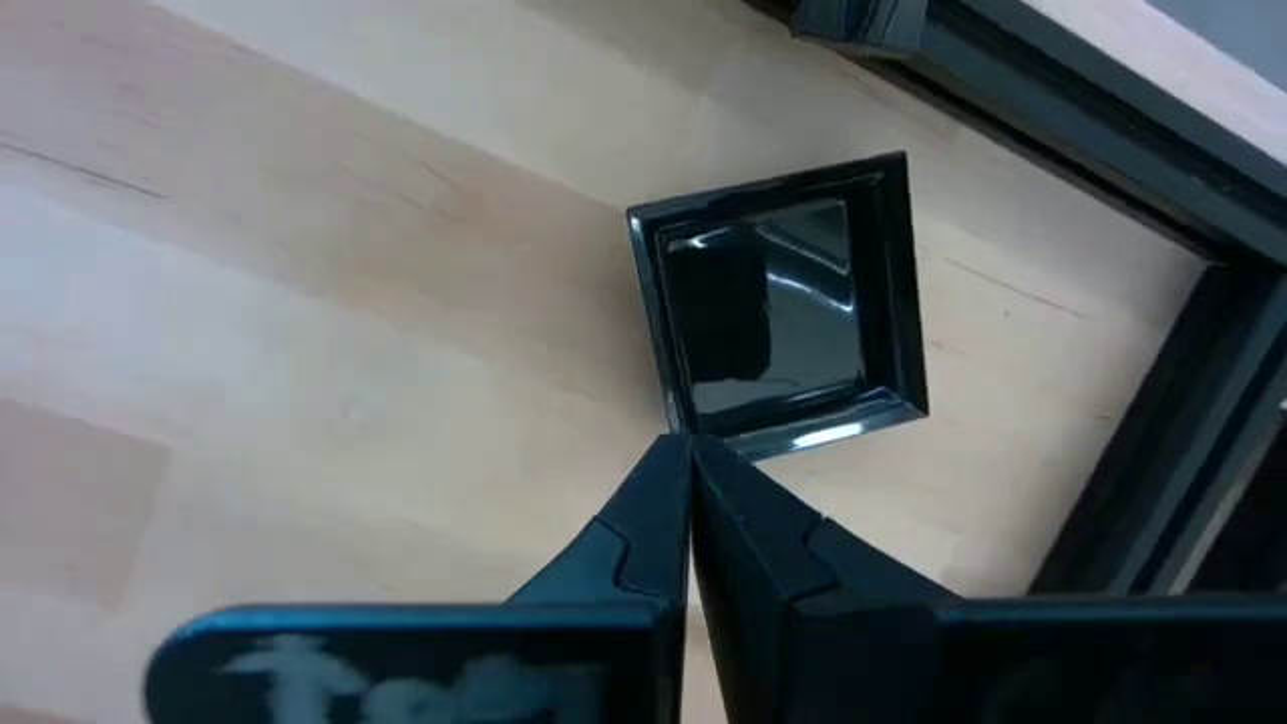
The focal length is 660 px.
**Question:** Report the depth value at the small glossy black square plate at 783,302.
**Answer:** Approx. 15.7 centimetres

**Question:** Looking at the small glossy black square plate at 783,302, how wide is it?
**Answer:** Approx. 6.1 centimetres

